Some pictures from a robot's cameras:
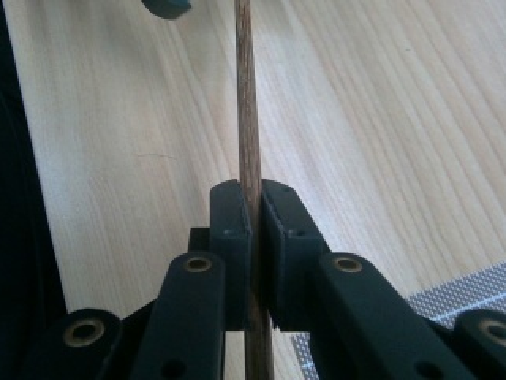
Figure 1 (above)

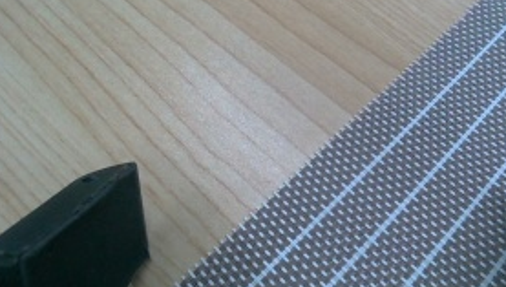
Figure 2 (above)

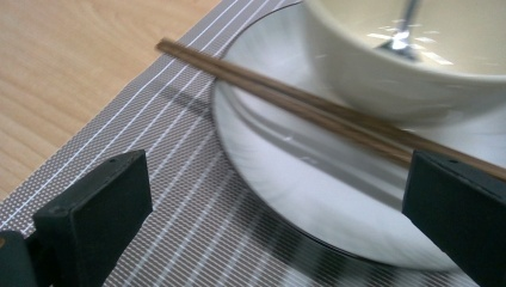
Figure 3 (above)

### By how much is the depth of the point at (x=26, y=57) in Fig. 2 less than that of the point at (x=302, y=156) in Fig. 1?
4.2 cm

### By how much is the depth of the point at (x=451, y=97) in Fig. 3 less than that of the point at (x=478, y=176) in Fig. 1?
8.6 cm

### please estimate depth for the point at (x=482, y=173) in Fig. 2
9.6 cm

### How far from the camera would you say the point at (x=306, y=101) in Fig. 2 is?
11.2 cm

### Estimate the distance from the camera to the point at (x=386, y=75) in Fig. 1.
19.0 cm

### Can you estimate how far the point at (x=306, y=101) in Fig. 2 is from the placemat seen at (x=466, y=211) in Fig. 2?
5.2 cm

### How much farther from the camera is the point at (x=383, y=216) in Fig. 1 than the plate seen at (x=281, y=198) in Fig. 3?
4.8 cm

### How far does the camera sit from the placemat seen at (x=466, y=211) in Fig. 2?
9.2 cm

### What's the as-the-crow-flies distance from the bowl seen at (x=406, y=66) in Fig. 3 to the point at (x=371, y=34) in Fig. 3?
9.2 cm

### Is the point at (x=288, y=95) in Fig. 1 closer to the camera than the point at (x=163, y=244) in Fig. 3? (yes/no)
no

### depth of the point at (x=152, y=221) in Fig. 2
10.1 cm

